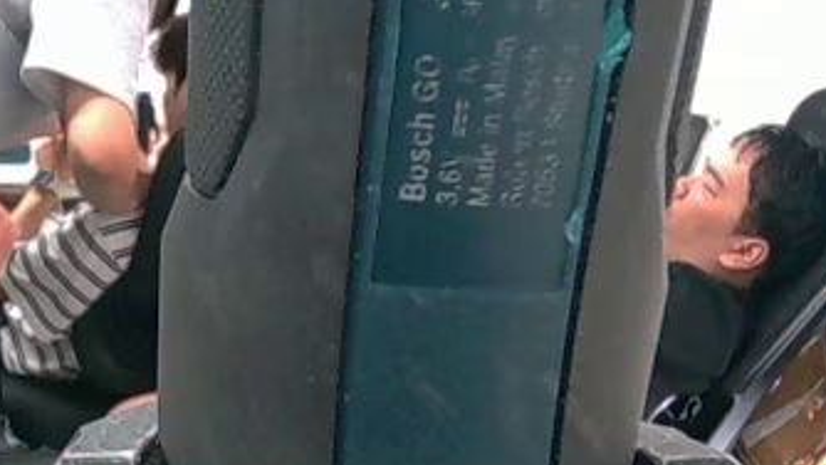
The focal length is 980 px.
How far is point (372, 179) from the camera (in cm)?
6.0
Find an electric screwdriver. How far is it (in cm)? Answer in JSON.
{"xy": [414, 241], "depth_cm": 6.1}
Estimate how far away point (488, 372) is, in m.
0.06
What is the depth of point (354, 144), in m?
0.06
